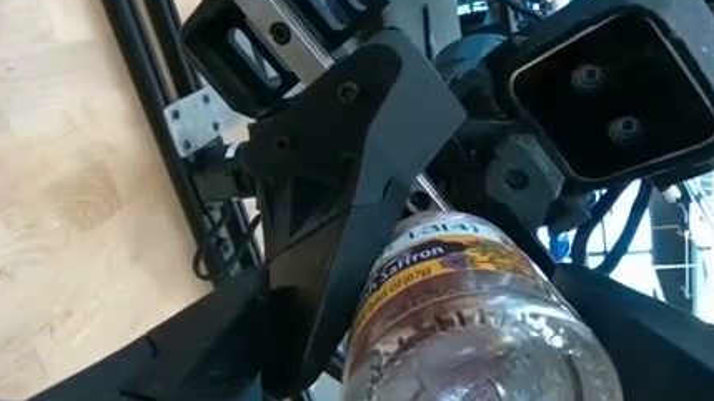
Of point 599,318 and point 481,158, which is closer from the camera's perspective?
point 599,318

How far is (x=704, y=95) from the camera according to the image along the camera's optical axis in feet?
0.446

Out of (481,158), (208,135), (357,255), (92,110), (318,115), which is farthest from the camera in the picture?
(208,135)

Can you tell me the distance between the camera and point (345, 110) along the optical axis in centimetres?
12.8

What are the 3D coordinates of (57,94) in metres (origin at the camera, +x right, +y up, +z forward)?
(-0.232, 0.083, 0.414)

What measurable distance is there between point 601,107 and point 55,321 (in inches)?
15.71

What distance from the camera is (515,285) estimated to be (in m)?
0.079

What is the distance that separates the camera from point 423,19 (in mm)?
933

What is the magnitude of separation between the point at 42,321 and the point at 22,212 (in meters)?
0.080

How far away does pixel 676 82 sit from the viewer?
0.137m

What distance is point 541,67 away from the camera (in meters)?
0.148

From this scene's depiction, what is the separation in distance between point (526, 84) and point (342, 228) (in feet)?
0.266

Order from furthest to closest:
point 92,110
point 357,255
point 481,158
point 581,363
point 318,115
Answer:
point 92,110, point 481,158, point 318,115, point 357,255, point 581,363

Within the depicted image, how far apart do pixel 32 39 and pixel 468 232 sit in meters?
0.415

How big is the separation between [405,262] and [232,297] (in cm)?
3.0

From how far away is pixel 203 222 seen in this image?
0.545 meters

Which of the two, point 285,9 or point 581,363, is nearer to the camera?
point 581,363

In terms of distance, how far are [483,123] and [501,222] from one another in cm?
3.1

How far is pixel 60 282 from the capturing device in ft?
1.320

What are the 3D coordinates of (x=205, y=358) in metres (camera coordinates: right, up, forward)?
(-0.020, -0.021, 0.071)

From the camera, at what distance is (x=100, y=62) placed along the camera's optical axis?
45.5 centimetres

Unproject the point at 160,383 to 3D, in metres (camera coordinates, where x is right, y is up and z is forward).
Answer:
(-0.023, -0.021, 0.062)

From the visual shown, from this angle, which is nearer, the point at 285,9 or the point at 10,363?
the point at 285,9
